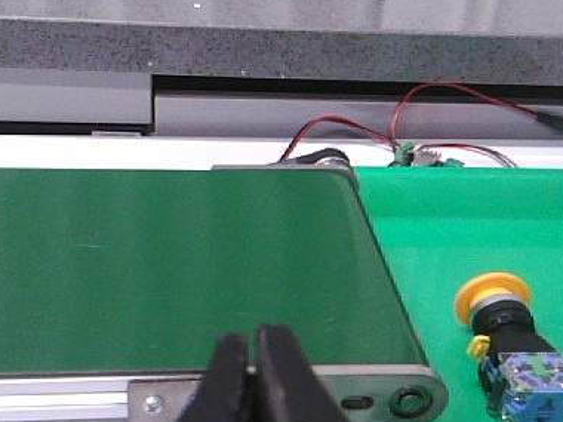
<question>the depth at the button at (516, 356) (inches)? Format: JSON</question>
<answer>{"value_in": 13.2}</answer>
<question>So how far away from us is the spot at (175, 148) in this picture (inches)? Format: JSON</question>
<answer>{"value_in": 22.1}</answer>
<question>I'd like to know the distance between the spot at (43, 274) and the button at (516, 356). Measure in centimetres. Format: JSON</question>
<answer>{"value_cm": 21.0}</answer>
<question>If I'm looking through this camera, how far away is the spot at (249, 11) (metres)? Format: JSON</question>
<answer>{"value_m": 0.557}</answer>
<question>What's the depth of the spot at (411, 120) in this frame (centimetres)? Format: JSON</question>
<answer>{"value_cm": 59.2}</answer>
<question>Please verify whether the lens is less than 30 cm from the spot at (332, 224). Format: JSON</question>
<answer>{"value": false}</answer>
